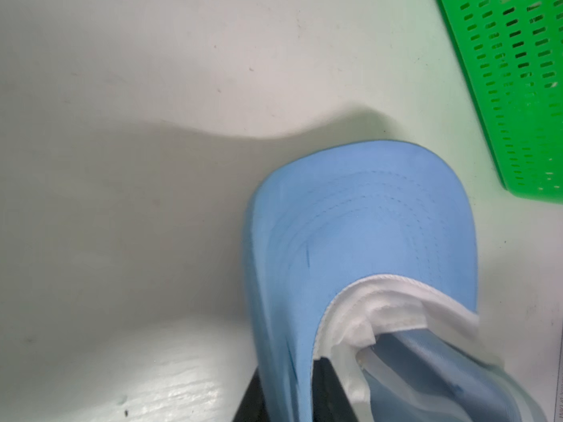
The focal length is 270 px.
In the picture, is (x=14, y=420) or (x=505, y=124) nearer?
(x=14, y=420)

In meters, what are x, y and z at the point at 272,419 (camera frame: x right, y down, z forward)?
(-0.002, 0.051, 0.070)

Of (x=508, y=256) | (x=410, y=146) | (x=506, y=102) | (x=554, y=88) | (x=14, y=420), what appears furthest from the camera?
(x=508, y=256)

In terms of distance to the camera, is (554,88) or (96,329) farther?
(554,88)

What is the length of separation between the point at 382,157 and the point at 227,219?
84mm

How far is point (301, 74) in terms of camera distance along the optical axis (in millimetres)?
139

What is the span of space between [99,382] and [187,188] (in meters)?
0.07

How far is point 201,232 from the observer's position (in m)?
0.12

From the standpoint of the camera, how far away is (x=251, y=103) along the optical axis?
0.13 m

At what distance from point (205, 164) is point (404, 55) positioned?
0.16 m

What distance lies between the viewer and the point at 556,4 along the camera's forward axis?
15.1 centimetres

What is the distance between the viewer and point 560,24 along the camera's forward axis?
15.4cm

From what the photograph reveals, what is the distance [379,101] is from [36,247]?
17.9 cm

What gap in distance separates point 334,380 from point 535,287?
39.5 cm

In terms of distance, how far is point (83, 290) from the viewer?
9.8 cm

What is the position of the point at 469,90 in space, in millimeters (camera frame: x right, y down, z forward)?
(165, -99, 228)

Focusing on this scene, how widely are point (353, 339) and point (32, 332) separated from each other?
5.29 inches

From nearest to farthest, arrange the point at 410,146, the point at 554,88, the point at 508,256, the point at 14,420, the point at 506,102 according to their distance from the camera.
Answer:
the point at 14,420
the point at 410,146
the point at 554,88
the point at 506,102
the point at 508,256

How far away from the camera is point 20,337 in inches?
3.56

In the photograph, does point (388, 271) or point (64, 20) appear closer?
point (64, 20)

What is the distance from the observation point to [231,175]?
0.12 m

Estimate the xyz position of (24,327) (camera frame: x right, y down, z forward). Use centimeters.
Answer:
(-8.3, 3.5, 9.1)

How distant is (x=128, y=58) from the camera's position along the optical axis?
10.3cm
